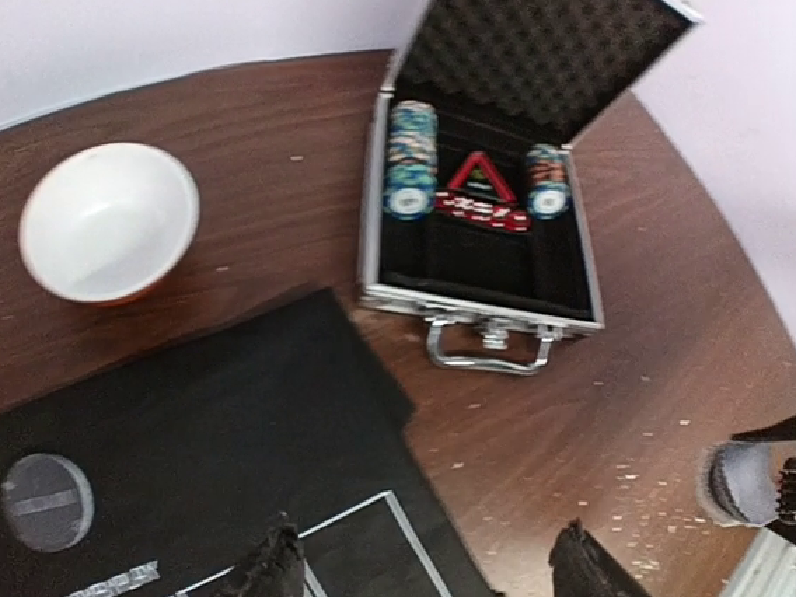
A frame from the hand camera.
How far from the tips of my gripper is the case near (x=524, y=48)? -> 0.394 m
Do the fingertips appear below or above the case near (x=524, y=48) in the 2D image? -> below
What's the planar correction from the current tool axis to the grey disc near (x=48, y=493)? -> left by 0.227 m and down by 0.099 m
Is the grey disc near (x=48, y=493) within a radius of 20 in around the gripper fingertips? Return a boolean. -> true
